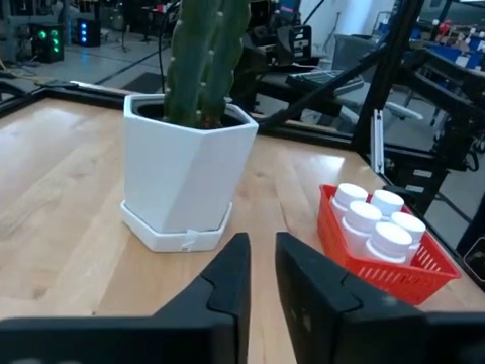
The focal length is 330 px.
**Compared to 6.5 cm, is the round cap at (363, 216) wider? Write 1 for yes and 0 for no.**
0

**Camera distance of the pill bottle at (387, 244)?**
32.6 cm

